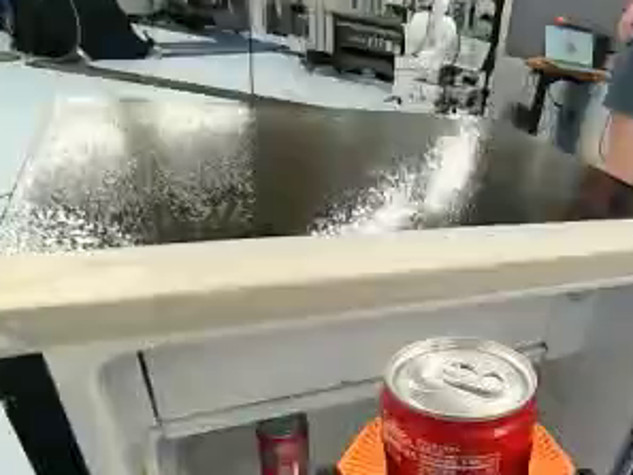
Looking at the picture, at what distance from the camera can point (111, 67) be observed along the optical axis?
17.868 ft

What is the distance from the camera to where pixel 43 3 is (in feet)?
17.768

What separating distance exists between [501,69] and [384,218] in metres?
3.574

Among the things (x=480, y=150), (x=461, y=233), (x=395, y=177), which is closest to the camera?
(x=461, y=233)

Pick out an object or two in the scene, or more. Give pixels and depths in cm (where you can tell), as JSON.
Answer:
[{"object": "fridge", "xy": [339, 282], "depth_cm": 27.5}, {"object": "upright red can", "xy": [459, 469]}]

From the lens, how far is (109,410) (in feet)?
0.954

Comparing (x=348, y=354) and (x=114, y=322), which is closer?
(x=114, y=322)

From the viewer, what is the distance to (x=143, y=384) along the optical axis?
348 mm

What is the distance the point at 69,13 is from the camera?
547.7 cm

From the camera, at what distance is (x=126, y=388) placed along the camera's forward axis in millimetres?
337

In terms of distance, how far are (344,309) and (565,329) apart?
0.921 feet

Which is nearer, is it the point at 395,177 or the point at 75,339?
the point at 75,339

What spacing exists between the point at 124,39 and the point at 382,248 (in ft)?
19.584

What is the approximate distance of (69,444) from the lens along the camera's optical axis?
0.944 ft

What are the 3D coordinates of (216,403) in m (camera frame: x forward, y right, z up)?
(0.368, -0.069, -0.115)

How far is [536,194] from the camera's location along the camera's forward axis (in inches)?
16.35

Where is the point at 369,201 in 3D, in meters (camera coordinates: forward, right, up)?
(0.385, 0.038, 0.024)

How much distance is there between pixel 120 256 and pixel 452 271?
0.170 meters
